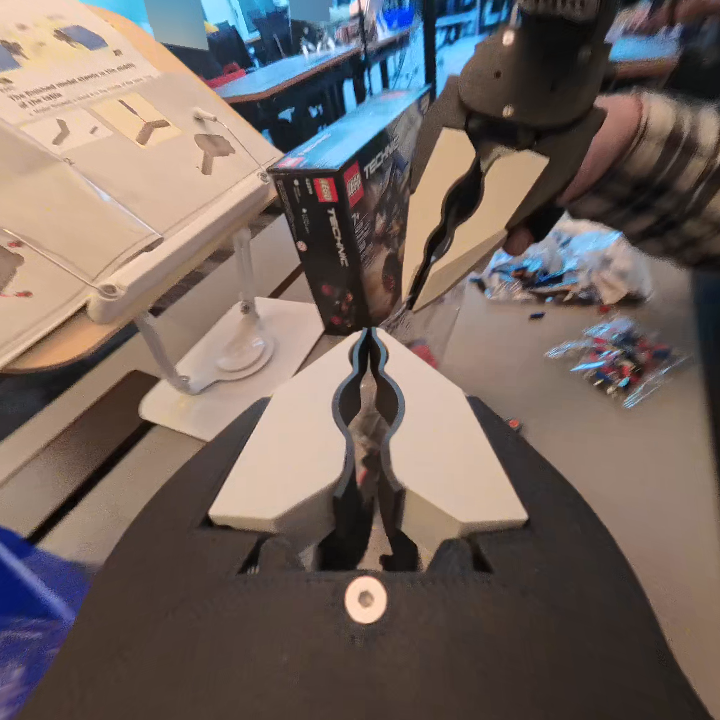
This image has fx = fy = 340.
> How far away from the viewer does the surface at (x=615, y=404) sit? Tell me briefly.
Its depth is about 29.4 cm.
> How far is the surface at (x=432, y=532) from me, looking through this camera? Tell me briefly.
The camera is 6.6 cm from the surface at (x=432, y=532).
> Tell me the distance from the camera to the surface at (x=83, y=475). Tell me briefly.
Depth: 35.5 cm.
